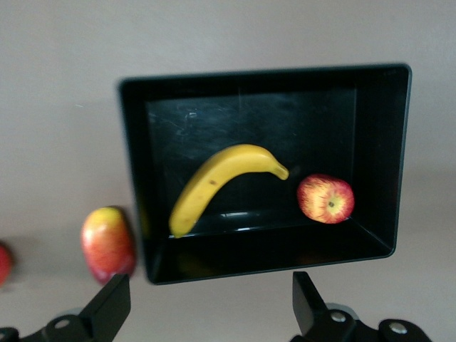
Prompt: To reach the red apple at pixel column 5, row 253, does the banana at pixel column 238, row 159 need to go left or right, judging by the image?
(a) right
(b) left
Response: b

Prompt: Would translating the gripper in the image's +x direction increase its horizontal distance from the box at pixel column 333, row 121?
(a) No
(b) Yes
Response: a

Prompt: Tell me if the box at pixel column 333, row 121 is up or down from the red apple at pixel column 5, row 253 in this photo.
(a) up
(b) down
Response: a

